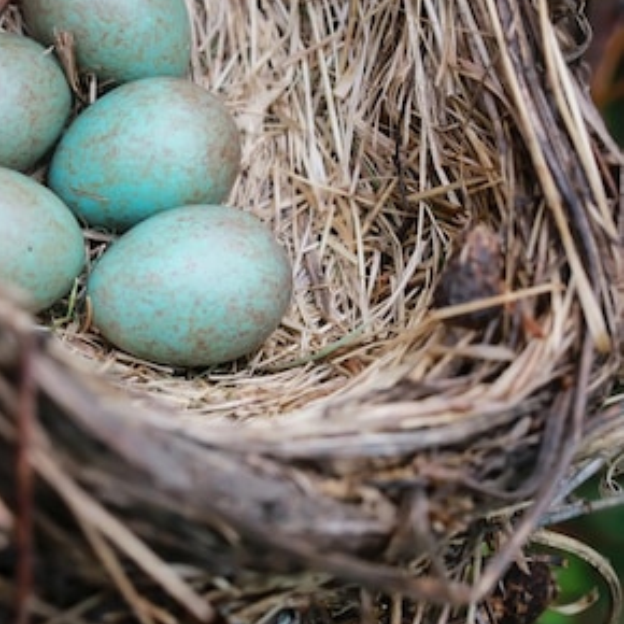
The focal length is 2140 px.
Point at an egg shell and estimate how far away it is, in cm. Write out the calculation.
Position in the image: (192, 287)
Edge pixels: (91, 304), (289, 270)
Size in pixels = sqrt((289 - 91)**2 + (304 - 270)**2) = 201 px
True size ~ 2.8 cm
Depth = focal length * true size / size in pixels = 2140 * 2.8 / 201 = 29.8 cm
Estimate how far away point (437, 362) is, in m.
0.275
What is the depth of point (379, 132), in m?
0.317
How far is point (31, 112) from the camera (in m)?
0.311
